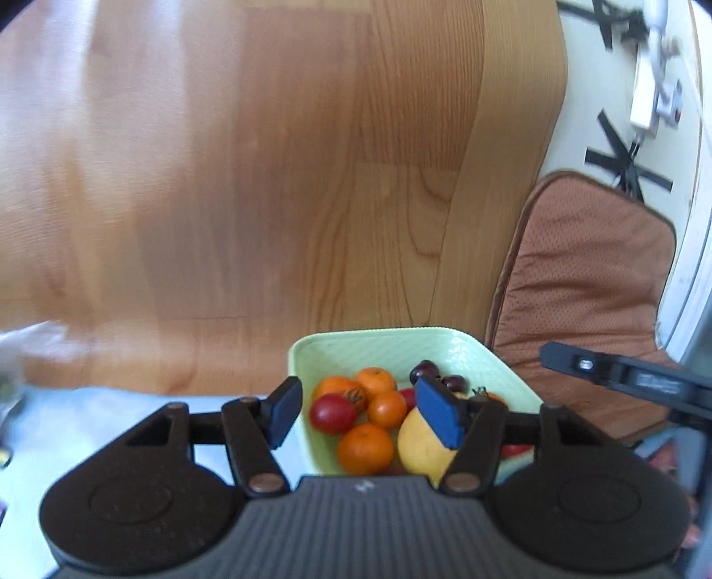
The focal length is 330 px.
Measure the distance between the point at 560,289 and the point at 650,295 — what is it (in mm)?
229

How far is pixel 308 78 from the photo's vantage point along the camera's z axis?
0.188 metres

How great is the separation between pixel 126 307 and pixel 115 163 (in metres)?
0.136

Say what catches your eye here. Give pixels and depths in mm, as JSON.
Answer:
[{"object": "red tomato", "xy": [333, 413], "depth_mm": 205}, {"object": "orange fruit", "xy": [386, 409], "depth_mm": 221}, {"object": "large yellow fruit", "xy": [423, 441], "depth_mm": 183}, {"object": "wood-grain panel", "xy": [223, 178], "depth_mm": 218}, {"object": "pale green bowl", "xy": [378, 348], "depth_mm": 300}]

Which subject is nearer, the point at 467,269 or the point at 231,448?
the point at 231,448

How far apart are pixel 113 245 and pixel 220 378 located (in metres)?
0.156

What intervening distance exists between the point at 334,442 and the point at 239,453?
6.17 inches

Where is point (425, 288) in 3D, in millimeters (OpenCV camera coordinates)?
(58, -17, 313)

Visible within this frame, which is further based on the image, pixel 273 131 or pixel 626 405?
pixel 626 405

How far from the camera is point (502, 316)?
32.7cm

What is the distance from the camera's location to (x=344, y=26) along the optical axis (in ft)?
0.558

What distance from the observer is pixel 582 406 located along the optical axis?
26.1cm

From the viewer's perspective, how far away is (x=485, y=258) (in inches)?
12.12

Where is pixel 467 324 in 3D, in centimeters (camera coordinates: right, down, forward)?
(10.9, 1.9, 34.1)

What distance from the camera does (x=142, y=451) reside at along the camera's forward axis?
6.2 centimetres

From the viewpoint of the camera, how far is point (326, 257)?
27.6 cm

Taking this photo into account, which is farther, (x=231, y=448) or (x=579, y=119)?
(x=579, y=119)

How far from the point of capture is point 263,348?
0.297m
